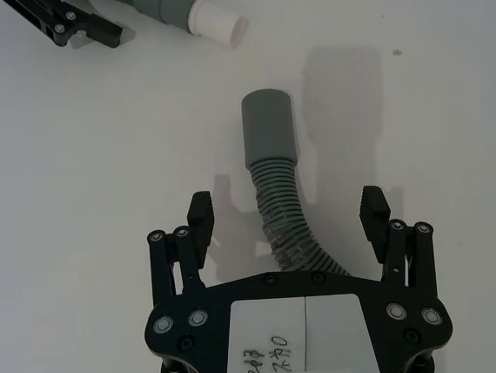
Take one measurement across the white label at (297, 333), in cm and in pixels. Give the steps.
Physical span ≈ 4.0 cm
Edges: (230, 333), (368, 333)
Span in the image = 368 - 230 = 138 px
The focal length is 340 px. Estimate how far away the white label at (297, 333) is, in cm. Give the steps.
Distance from the camera = focal length · physical span / span in the image = 340 · 4.0 / 138 = 9.9 cm
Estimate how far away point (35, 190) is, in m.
0.206
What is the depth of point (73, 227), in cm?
19.7
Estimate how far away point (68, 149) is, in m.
0.211
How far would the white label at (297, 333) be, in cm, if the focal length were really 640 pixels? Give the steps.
Distance from the camera = focal length · physical span / span in the image = 640 · 4.0 / 138 = 18.6 cm
